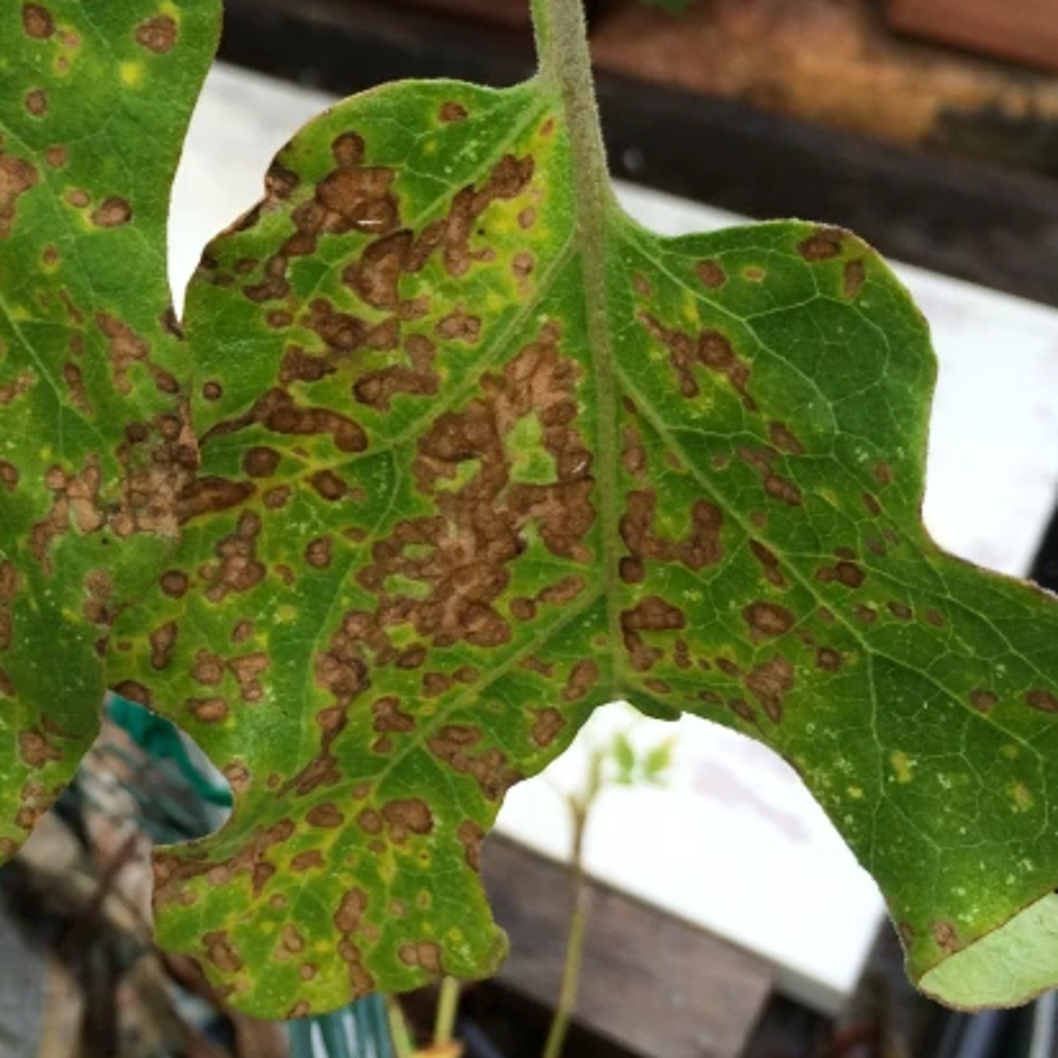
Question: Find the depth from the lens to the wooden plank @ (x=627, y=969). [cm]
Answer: 95.9

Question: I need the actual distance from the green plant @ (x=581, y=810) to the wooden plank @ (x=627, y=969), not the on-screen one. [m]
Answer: 0.132

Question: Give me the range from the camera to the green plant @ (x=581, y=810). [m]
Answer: 0.852

